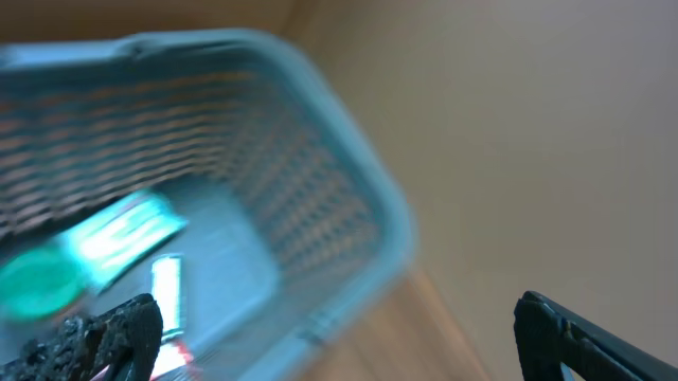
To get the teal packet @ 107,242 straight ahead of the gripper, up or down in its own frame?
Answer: down
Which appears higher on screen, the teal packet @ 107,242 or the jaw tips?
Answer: the teal packet @ 107,242
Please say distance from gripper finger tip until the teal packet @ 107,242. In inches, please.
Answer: 16.3 inches
